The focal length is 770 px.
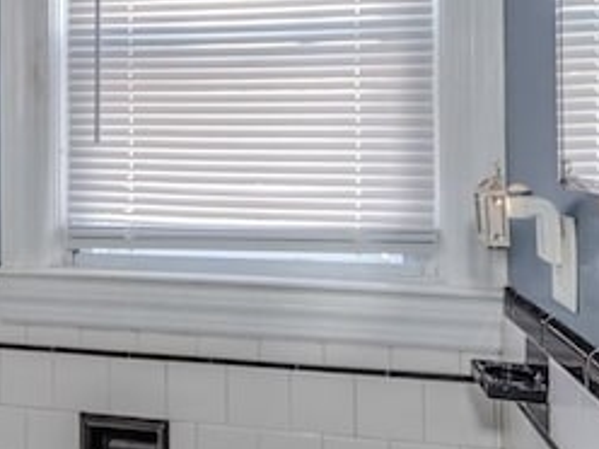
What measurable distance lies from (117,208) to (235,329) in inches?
13.4

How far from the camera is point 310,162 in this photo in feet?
5.10

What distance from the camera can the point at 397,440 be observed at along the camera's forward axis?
1.58 metres

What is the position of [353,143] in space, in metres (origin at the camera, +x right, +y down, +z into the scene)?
(0.10, -0.16, 1.55)

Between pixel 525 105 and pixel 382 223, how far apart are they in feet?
1.12

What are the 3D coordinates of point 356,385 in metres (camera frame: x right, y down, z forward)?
(0.09, 0.29, 1.57)

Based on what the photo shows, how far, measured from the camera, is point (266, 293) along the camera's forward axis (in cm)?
153

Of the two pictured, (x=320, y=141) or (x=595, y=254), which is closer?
(x=595, y=254)

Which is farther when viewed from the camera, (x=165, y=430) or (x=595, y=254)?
(x=165, y=430)

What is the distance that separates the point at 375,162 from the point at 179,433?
2.15ft

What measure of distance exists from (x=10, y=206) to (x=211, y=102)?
0.47 m

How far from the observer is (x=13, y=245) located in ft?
5.10

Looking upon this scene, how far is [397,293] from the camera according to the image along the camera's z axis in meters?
1.52

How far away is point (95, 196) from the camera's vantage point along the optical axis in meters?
1.59

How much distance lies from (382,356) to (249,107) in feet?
1.74

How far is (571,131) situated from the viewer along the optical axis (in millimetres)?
1104

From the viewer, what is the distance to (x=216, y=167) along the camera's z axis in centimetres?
156

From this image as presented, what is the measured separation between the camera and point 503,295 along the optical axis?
1.52m

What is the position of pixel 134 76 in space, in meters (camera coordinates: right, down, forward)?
(-0.34, -0.30, 1.55)

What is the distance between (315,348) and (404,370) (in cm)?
16

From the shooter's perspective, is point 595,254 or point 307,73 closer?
point 595,254
